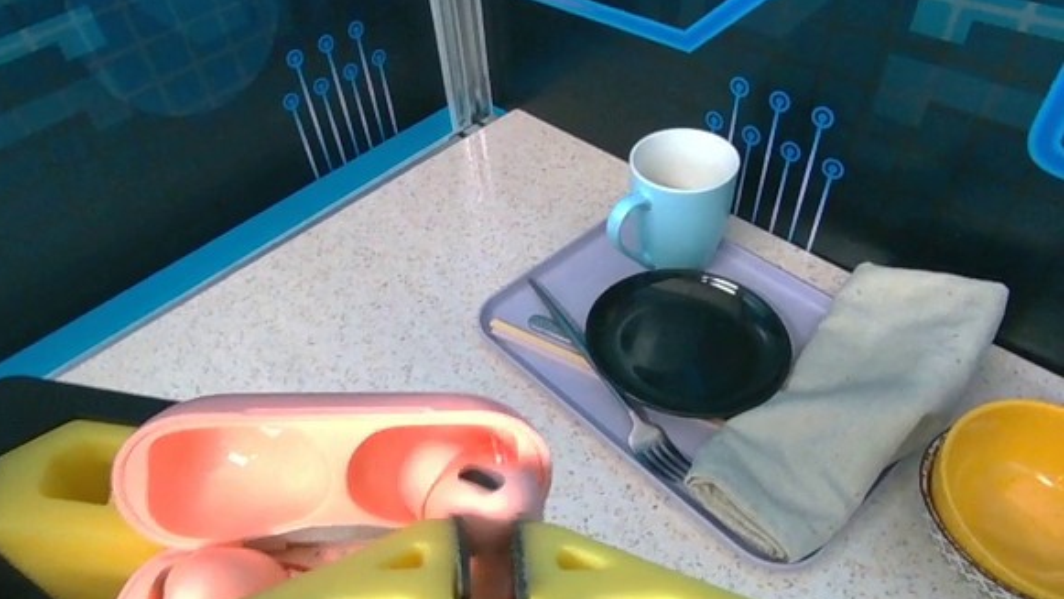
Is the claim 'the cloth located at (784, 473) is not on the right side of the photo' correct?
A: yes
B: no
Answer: B: no
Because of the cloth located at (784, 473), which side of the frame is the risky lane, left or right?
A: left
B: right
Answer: B: right
